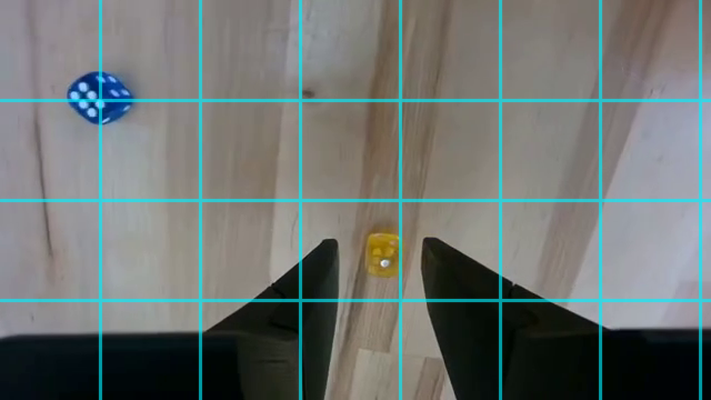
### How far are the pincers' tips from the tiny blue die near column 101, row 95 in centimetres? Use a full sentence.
From the end effector fingertips to the tiny blue die near column 101, row 95 it is 11.1 centimetres.

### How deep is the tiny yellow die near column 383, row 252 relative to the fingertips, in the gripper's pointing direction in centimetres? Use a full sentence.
The gripper's remaining advance to be level with the tiny yellow die near column 383, row 252 is 3.5 centimetres.

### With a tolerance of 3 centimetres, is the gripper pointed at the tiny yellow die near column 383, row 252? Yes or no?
yes

